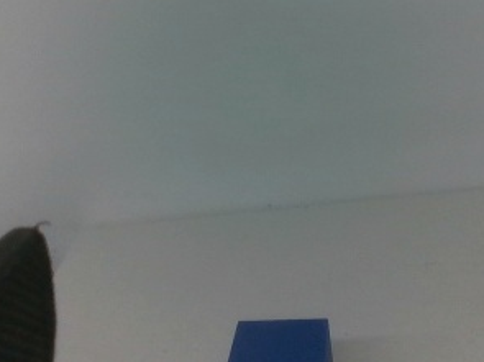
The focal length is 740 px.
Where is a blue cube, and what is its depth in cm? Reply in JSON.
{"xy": [281, 348], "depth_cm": 38.3}
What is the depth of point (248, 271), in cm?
56.6
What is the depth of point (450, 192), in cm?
64.6
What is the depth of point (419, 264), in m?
0.55
